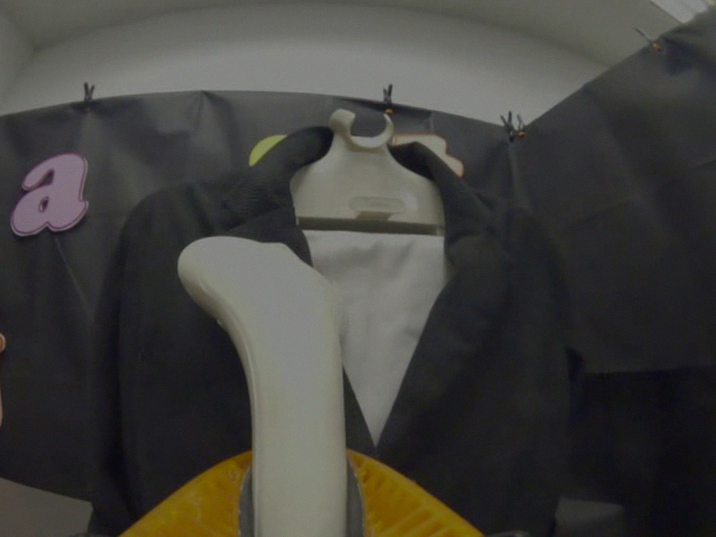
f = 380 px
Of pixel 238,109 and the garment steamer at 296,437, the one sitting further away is pixel 238,109.
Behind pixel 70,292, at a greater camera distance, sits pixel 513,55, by 643 millimetres.
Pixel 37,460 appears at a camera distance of 458 millimetres.
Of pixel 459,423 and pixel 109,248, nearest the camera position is pixel 459,423.
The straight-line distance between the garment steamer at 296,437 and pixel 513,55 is 1736 millimetres.
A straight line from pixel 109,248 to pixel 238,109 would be 488 millimetres long.
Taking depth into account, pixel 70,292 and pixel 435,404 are 722 millimetres apart.
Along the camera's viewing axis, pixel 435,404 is 231 millimetres out.
